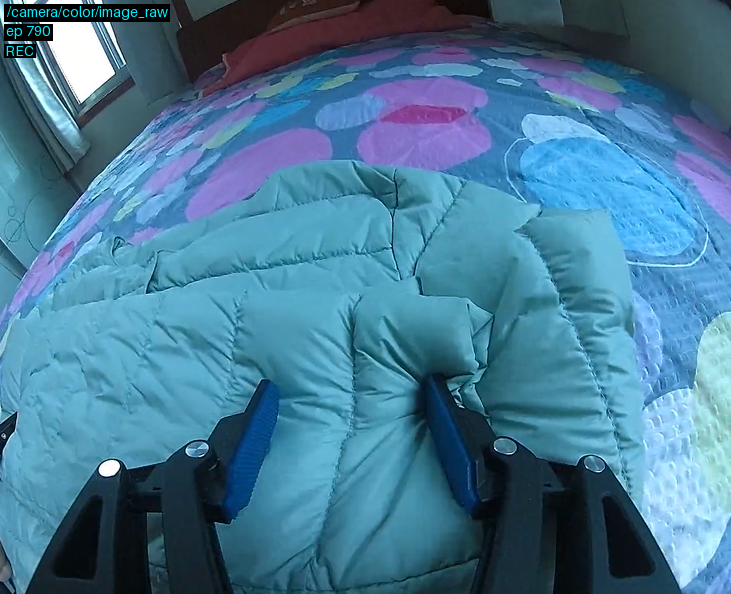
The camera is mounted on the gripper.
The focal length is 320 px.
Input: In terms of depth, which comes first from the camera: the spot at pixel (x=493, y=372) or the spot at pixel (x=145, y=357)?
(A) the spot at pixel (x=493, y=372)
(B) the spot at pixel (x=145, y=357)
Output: (A) the spot at pixel (x=493, y=372)
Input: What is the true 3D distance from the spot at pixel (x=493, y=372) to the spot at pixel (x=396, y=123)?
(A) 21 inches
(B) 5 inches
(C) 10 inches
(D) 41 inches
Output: (C) 10 inches
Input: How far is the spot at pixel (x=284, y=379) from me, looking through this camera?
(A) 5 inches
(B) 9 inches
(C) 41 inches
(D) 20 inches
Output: (A) 5 inches
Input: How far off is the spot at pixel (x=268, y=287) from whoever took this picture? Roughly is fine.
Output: 6 inches
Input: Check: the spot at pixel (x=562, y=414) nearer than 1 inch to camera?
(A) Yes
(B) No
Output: (B) No
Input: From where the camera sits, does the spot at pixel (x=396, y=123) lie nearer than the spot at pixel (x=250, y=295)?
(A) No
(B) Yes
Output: (A) No
